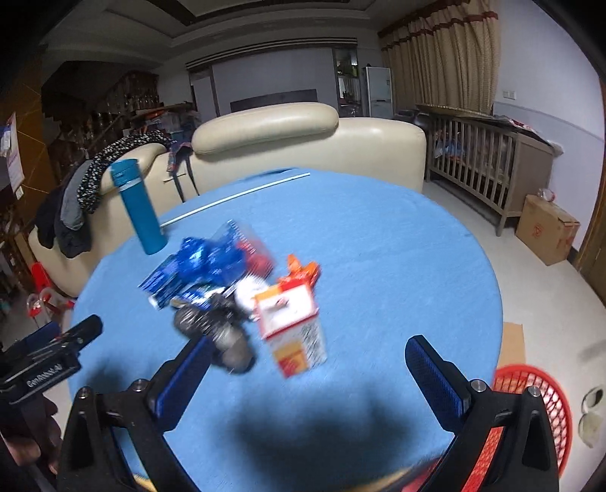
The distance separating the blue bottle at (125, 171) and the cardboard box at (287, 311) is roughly 43.0 centimeters.
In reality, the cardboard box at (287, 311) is 4.5 centimeters wide.
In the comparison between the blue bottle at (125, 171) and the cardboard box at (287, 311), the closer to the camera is the cardboard box.
